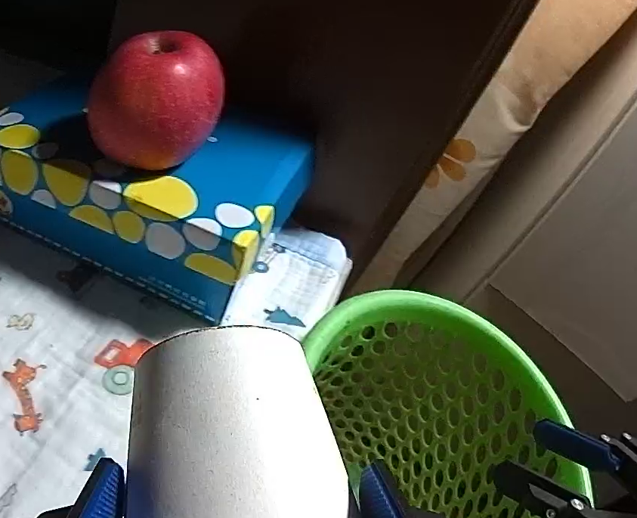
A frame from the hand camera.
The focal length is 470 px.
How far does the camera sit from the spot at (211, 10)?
33.8 cm
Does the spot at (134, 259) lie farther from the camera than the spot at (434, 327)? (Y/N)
N
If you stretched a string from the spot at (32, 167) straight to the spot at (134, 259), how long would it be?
9.4 cm
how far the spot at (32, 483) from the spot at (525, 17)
44.4 cm
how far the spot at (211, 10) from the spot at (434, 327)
30.9 cm
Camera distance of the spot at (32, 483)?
19.3 cm
